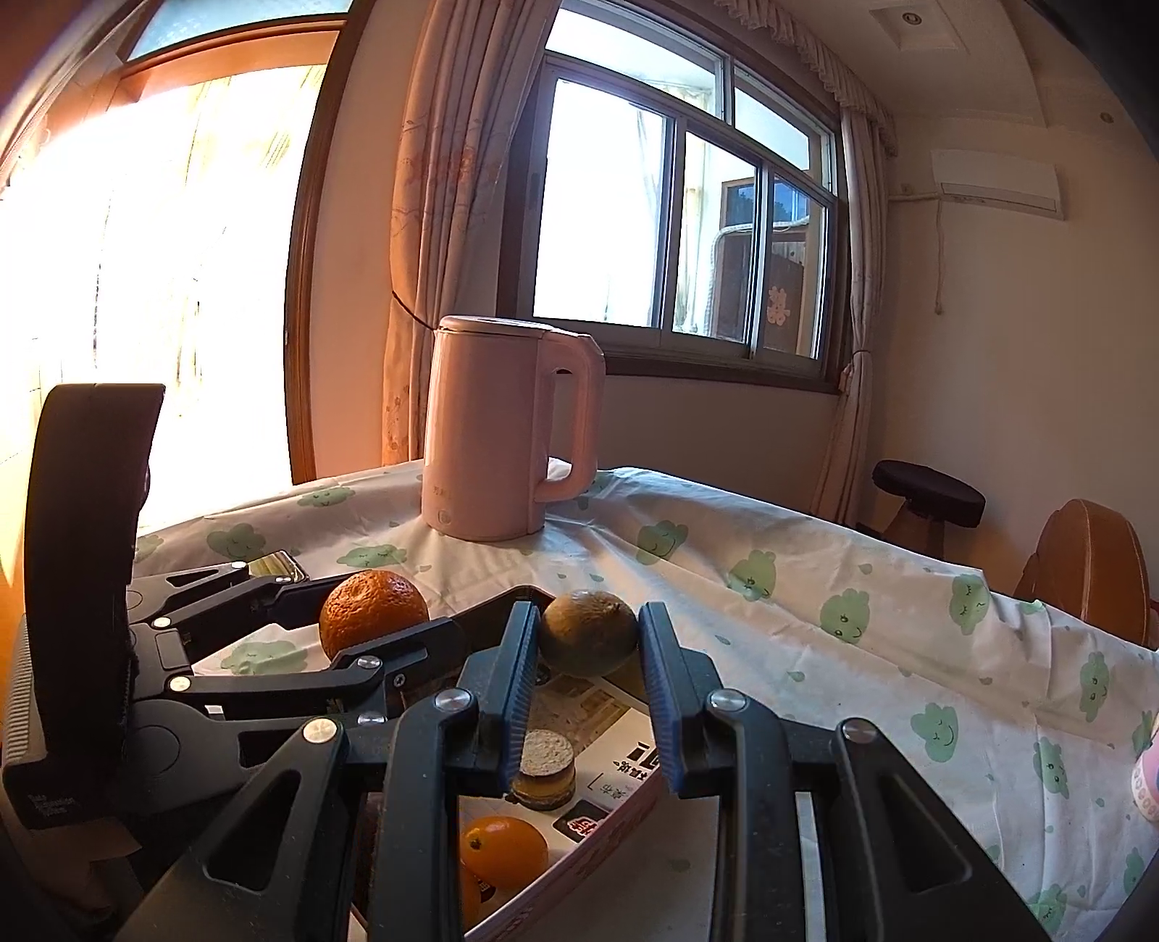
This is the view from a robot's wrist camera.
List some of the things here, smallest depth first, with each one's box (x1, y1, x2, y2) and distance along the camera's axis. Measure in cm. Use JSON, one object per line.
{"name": "orange fruit", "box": [460, 816, 548, 891], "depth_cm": 12.5}
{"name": "orange fruit", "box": [319, 570, 430, 659], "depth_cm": 14.3}
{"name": "cardboard box", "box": [459, 684, 664, 942], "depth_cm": 19.5}
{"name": "pink electric kettle", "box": [422, 316, 605, 541], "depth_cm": 39.6}
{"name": "black round stool", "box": [872, 460, 985, 560], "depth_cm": 144.8}
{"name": "beige curtain", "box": [811, 108, 887, 526], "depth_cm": 205.3}

